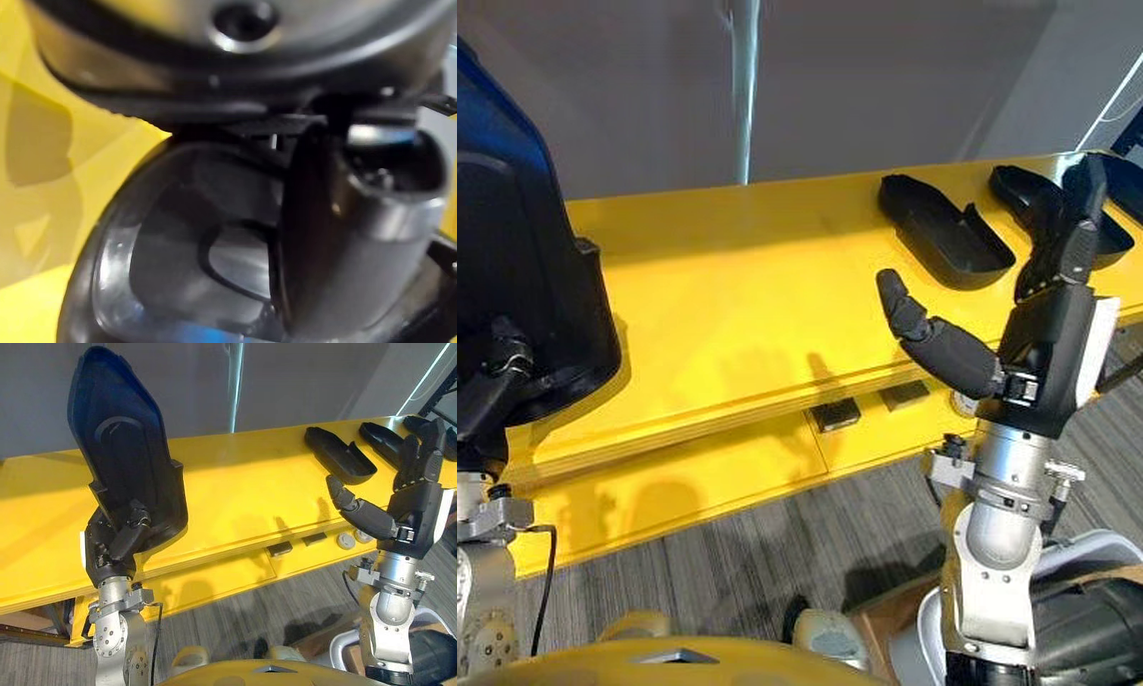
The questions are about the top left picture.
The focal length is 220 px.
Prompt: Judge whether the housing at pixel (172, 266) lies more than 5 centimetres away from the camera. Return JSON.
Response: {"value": true}

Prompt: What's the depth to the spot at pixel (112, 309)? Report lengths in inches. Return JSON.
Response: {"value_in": 3.7}

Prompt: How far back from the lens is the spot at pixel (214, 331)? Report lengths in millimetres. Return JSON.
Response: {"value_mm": 104}

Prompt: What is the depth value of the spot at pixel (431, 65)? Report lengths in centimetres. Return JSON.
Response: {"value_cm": 4.7}

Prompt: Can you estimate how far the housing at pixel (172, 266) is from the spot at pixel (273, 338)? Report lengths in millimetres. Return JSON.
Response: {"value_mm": 63}

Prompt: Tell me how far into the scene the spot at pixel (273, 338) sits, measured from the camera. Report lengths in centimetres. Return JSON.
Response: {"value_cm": 10.8}

